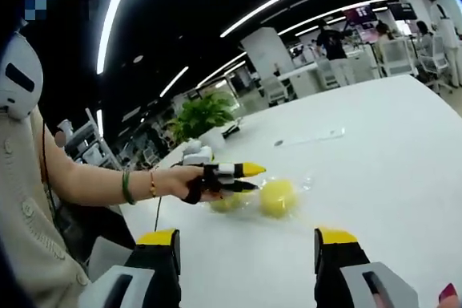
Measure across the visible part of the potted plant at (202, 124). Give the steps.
Actual size ≈ 28.1 cm
Endpoints: (194, 100), (211, 147)
Size in pixels = √((211 − 194)² + (147 − 100)²) = 50 px
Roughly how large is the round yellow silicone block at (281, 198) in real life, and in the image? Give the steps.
Actual size ≈ 8.0 cm
Endpoints: (260, 198), (297, 198)
Size in pixels = 297 − 260 = 37 px
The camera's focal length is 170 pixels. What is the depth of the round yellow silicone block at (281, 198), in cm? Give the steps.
Distance = focal length × actual size ÷ size in pixels = 170 × 8.0 ÷ 37 = 36.8 cm
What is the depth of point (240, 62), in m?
5.25
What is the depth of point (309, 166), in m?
0.43
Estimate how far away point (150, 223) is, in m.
0.60
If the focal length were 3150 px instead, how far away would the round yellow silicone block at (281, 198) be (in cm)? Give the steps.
Distance = focal length × actual size ÷ size in pixels = 3150 × 8.0 ÷ 37 = 681.1 cm
